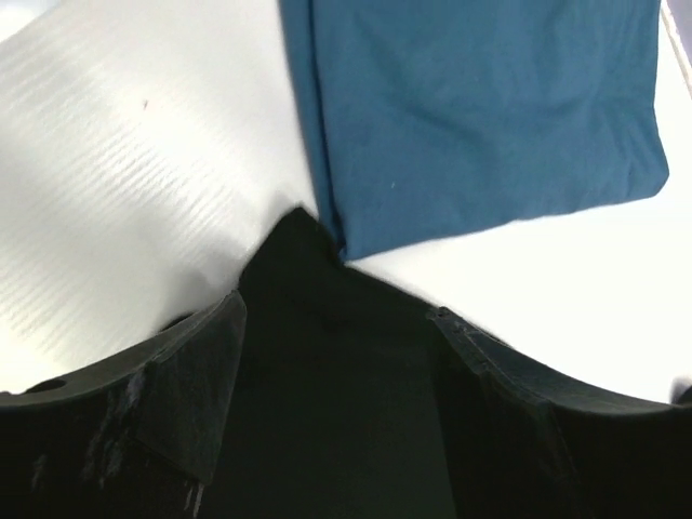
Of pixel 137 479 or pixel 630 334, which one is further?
pixel 630 334

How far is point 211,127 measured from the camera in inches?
7.99

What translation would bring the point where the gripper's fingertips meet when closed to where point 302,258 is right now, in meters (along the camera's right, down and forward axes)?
(-0.018, -0.022, 0.072)

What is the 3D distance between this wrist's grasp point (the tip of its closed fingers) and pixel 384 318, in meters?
0.101

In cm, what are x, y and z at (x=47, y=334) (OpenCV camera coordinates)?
(-13.1, 3.0, 18.1)

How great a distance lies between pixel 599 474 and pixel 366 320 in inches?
7.38

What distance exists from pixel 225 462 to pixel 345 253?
124 millimetres

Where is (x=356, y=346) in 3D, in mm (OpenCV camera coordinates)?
(4, 46, 240)

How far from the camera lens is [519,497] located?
7.4 centimetres

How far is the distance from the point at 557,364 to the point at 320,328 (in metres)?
0.202

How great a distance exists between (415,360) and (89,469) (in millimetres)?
212

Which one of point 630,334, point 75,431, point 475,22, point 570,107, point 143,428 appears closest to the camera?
point 75,431

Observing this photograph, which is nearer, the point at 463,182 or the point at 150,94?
the point at 150,94

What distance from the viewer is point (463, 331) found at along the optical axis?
111 millimetres

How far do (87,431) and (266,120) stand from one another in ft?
0.588

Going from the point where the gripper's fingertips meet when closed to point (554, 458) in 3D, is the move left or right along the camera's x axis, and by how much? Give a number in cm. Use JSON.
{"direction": "right", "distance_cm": 3.6}

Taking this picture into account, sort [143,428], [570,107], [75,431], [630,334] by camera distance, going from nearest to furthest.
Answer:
[75,431] < [143,428] < [570,107] < [630,334]

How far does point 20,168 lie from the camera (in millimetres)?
173

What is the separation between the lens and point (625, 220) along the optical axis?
0.343 meters

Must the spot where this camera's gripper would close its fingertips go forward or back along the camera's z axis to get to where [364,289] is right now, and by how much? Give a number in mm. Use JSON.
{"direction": "forward", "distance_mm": 89}

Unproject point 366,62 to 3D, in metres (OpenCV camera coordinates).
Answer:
(0.009, -0.103, 0.214)

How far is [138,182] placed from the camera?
192 millimetres

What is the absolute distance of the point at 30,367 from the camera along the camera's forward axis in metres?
0.180

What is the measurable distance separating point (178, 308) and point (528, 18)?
258mm

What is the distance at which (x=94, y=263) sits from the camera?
0.187 m

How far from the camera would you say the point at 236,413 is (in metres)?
0.215

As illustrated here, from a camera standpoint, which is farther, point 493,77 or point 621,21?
point 621,21
